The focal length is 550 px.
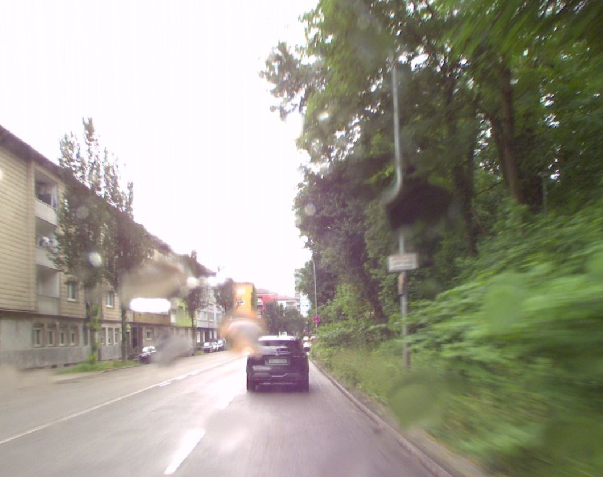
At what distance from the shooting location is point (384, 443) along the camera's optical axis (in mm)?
7650

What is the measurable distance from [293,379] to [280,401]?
1381 mm

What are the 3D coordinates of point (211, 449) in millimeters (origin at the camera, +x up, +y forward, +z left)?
(-2932, 7355, 1285)

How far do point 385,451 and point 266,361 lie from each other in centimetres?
774

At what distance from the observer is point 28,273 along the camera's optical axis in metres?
32.1

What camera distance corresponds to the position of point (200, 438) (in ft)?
26.9

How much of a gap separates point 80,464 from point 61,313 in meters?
32.1

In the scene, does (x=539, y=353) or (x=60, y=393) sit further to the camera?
(x=60, y=393)

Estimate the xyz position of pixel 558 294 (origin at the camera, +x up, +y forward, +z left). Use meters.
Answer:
(-0.44, 4.32, -1.95)

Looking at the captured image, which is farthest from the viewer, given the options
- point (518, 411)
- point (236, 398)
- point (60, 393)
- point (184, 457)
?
point (60, 393)

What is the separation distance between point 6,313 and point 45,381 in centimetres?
677

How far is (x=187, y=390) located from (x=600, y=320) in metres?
13.6

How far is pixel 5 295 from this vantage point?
29.2 metres

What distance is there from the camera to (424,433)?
773 cm

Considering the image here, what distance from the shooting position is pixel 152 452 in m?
7.19

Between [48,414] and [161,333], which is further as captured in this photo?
[161,333]

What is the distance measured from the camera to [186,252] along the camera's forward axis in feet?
208

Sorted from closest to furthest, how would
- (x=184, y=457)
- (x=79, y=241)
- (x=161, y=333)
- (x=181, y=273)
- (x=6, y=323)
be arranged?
1. (x=184, y=457)
2. (x=6, y=323)
3. (x=79, y=241)
4. (x=161, y=333)
5. (x=181, y=273)

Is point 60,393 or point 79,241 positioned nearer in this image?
point 60,393

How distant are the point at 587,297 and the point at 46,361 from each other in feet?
116

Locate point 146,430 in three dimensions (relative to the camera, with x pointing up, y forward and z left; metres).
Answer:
(-3.24, 8.94, 2.67)

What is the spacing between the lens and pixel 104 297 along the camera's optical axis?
4432 cm

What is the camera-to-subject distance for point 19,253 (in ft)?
103
